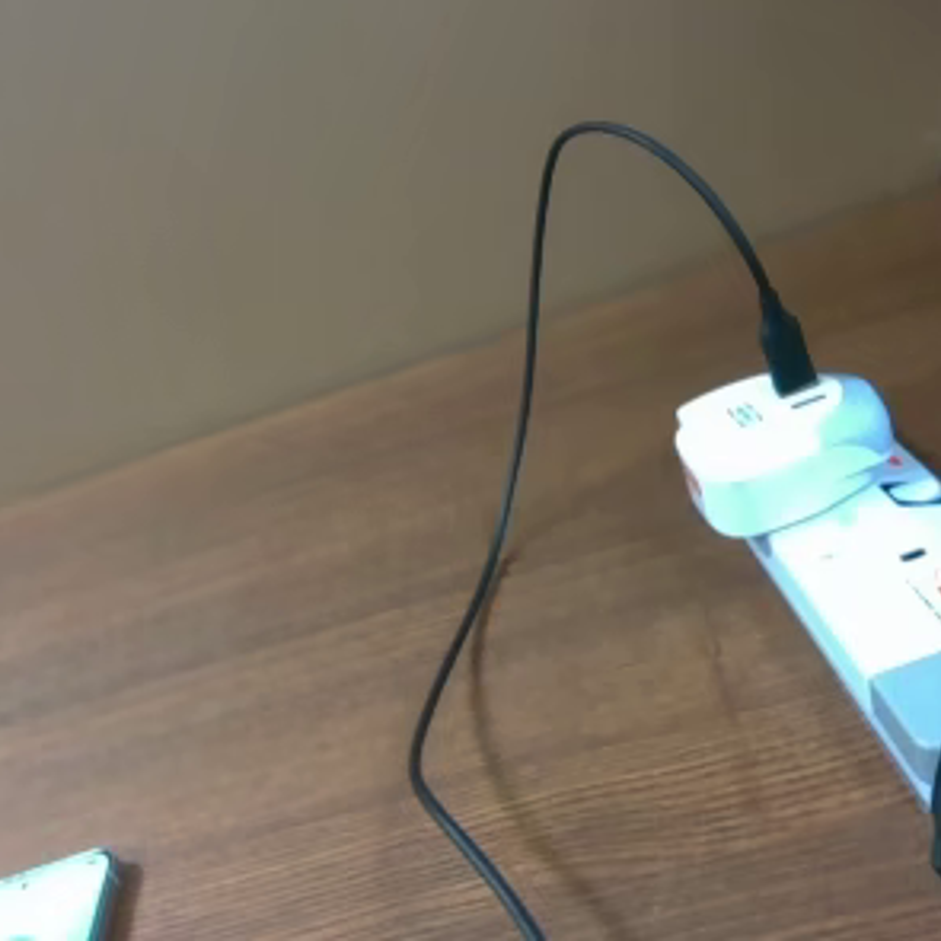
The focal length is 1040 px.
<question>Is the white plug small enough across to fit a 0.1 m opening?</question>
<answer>Yes</answer>
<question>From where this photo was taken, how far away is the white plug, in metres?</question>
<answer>0.339 m</answer>
